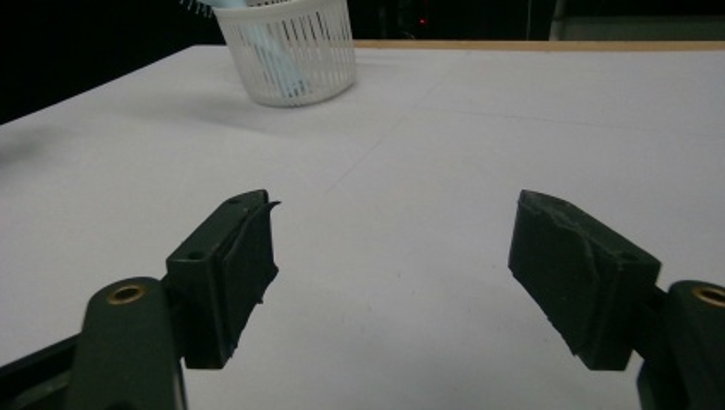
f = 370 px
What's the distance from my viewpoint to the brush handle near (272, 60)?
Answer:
Somewhere near 335 mm.
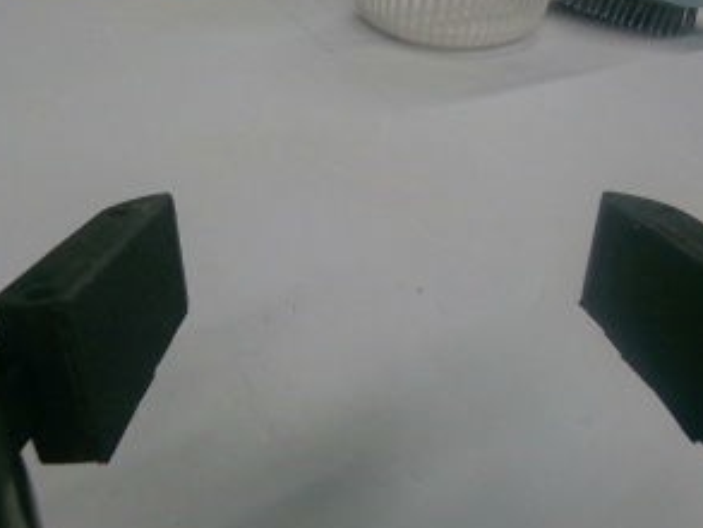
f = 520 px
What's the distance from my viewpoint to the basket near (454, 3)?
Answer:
Somewhere near 284 mm.
